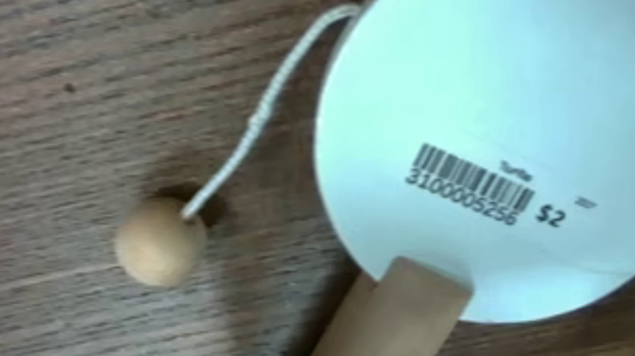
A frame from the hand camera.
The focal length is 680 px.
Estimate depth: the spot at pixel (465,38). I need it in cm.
About 7.4 cm.
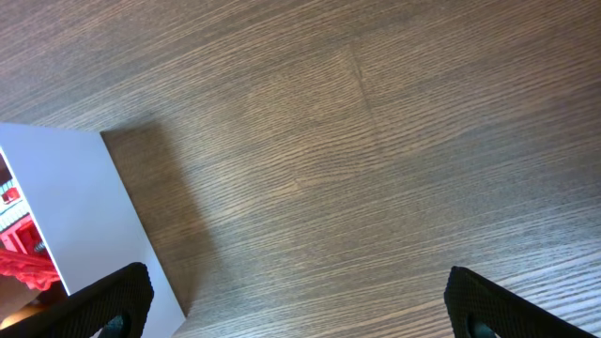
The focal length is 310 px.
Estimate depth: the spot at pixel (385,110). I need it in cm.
About 24.8 cm.
